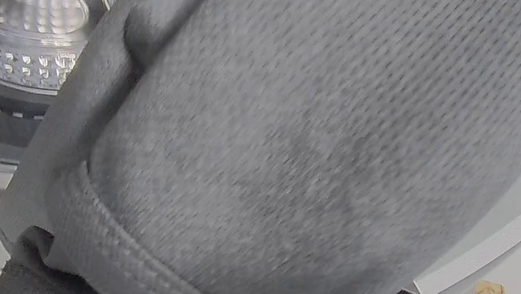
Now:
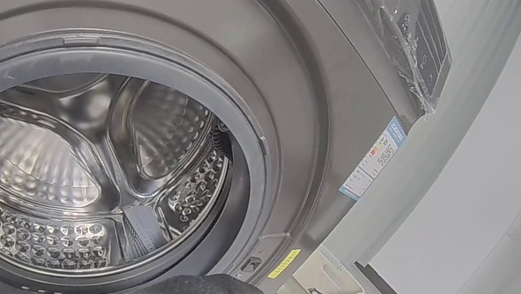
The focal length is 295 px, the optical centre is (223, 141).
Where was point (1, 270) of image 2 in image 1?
out of view
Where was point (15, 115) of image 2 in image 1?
out of view
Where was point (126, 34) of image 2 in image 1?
out of view
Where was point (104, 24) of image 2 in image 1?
out of view
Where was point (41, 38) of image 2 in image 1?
out of view
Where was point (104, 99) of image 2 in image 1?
out of view
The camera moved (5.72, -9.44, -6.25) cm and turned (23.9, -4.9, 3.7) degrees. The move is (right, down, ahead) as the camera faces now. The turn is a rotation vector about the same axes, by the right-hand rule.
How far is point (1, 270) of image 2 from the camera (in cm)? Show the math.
In image 1: out of view, so can't triangulate
Estimated depth ~ 27.5 cm
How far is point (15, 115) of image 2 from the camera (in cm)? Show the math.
In image 1: out of view, so can't triangulate
Estimated depth ~ 42.3 cm
